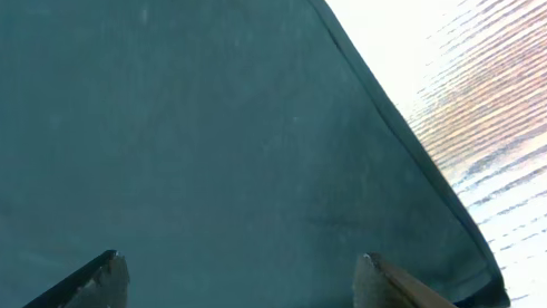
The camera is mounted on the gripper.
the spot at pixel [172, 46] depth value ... 262 millimetres
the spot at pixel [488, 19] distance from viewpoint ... 204 millimetres
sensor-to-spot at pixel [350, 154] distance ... 243 millimetres
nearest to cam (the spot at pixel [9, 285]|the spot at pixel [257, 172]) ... The spot at pixel [257, 172]
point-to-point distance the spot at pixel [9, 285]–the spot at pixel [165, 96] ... 312 millimetres
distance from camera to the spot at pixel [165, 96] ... 273 millimetres
